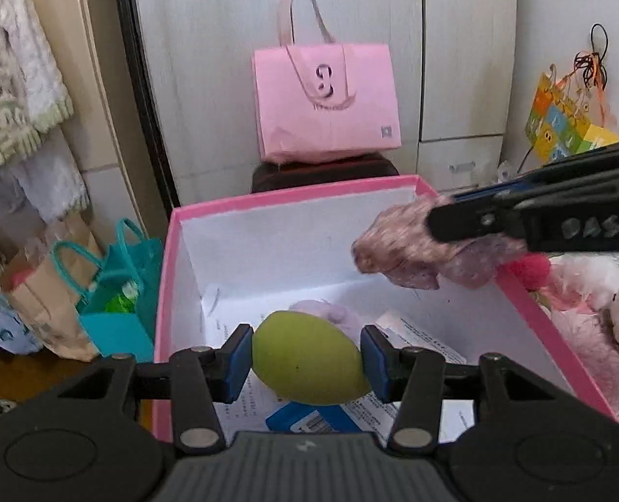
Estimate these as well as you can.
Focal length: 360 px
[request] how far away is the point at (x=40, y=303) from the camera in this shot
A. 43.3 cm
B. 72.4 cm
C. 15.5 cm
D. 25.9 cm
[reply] B.
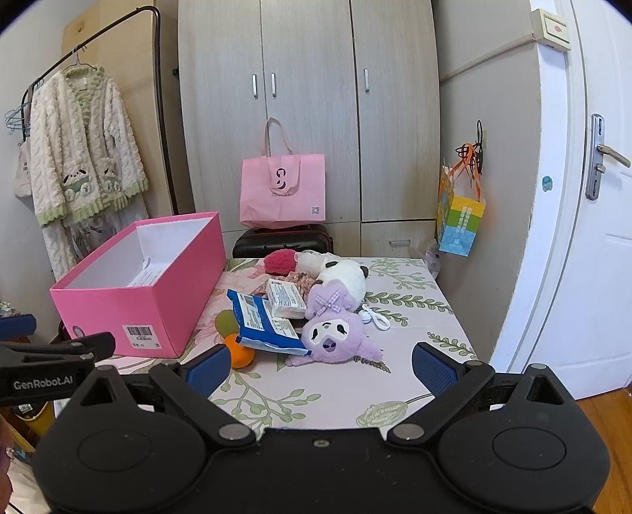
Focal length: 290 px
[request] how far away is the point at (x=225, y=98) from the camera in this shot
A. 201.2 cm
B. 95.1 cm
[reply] B.
